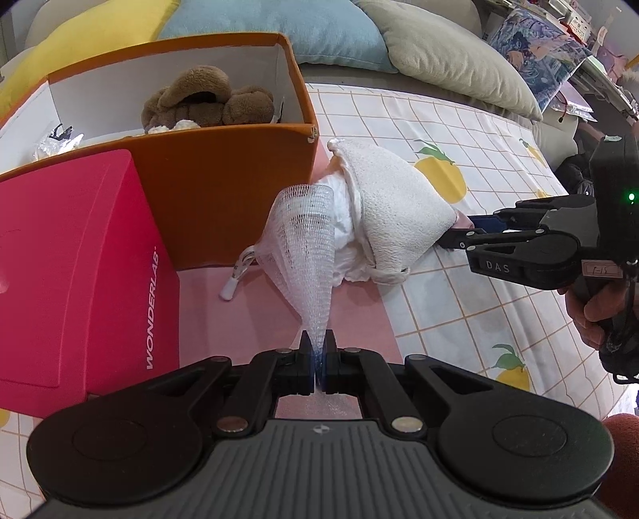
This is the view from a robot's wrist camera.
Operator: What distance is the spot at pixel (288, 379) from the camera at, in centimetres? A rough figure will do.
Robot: 9
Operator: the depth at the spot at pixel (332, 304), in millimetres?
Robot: 219
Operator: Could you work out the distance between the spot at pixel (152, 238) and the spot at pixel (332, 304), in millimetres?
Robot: 132
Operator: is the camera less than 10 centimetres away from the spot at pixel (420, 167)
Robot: No.
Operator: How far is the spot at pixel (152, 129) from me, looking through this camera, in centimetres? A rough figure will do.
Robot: 18
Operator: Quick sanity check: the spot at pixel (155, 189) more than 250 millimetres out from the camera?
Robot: No.
